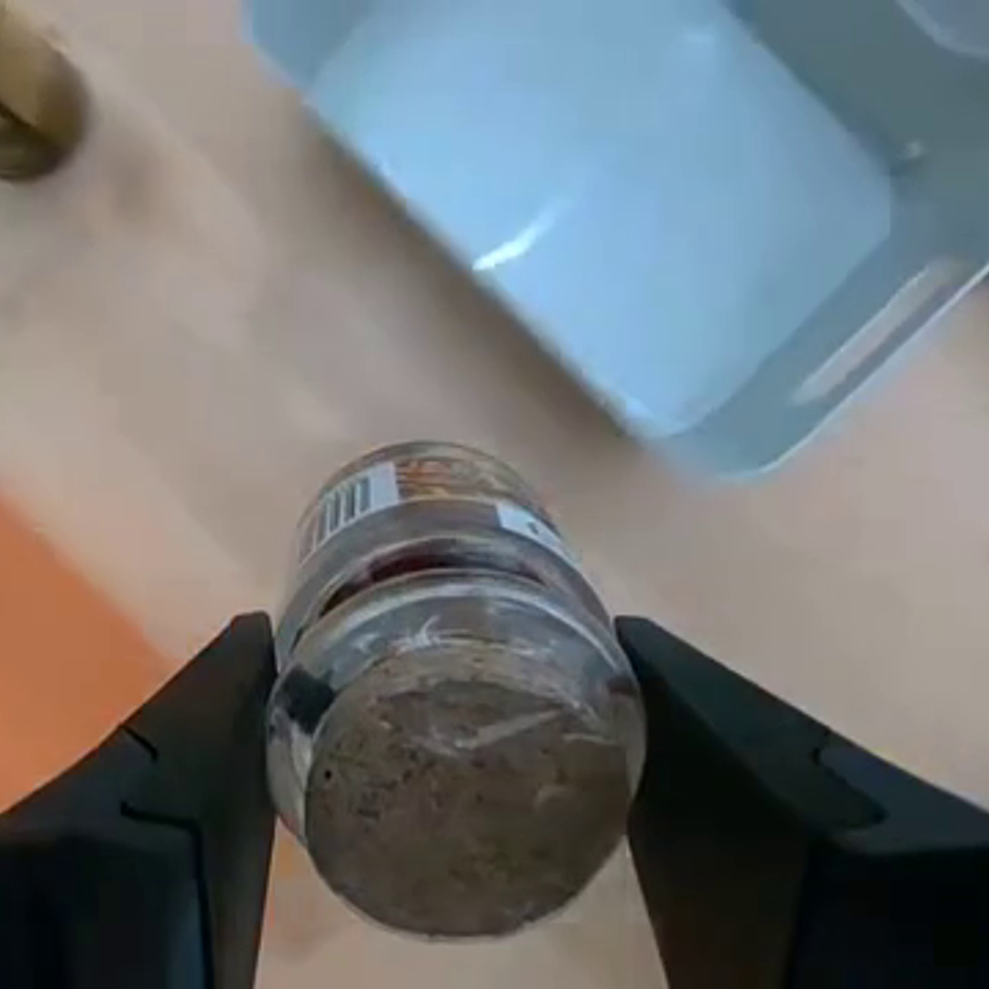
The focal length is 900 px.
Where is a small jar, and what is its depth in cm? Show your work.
Location: (457, 704)
Endpoints: (276, 689), (635, 689)
Size in pixels = 635 − 276 = 359 px
True size ≈ 3.3 cm
Depth = focal length × true size ÷ size in pixels = 900 × 3.3 ÷ 359 = 8.3 cm
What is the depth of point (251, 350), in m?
0.314
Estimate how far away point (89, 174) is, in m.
0.313
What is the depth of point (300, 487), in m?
0.316
